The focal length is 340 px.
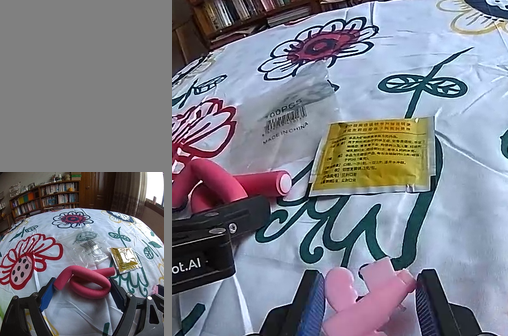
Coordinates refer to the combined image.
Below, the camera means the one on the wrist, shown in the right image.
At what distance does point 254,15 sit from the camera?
6.068 feet

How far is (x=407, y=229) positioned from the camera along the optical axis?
15.4cm

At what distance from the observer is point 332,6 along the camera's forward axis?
5.560 feet

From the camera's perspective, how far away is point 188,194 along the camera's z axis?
0.217 meters

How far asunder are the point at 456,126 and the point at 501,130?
0.027m

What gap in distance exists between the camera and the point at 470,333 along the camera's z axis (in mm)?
76

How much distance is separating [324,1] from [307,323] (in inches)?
72.86

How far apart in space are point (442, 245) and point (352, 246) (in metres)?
0.043

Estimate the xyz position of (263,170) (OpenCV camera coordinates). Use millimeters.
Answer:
(-52, 1, 227)

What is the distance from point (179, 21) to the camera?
199.9 cm

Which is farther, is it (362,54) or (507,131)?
(362,54)

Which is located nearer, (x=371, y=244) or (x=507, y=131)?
(x=371, y=244)

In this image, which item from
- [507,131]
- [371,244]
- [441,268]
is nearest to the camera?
[441,268]

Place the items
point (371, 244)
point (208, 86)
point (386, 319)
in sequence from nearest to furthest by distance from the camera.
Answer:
point (386, 319) → point (371, 244) → point (208, 86)

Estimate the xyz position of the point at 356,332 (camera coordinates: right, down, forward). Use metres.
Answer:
(0.005, 0.058, 0.110)

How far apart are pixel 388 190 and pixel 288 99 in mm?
151

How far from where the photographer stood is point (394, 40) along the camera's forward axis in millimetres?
320

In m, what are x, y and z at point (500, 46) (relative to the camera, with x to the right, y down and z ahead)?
(0.137, -0.109, 0.256)

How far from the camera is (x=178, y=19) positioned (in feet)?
6.903

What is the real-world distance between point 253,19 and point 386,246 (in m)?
2.017

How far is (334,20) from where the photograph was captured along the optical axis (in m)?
0.427

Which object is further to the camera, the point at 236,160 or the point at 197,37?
the point at 197,37

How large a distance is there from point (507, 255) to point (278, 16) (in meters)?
1.966
